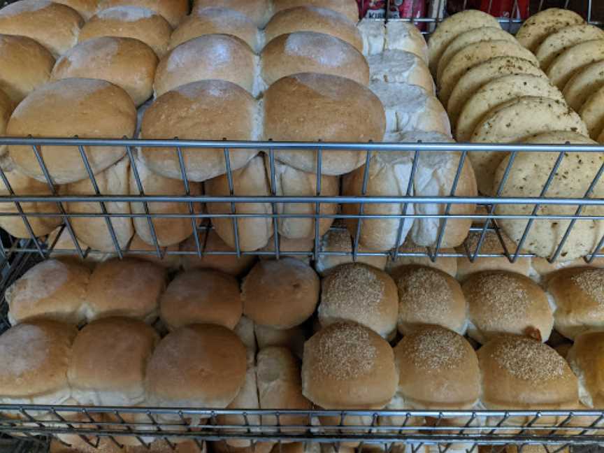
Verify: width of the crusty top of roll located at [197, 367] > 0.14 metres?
no
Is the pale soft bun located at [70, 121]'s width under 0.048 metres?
no
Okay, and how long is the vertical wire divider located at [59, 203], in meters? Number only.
0.113
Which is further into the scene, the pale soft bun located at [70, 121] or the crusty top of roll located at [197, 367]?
crusty top of roll
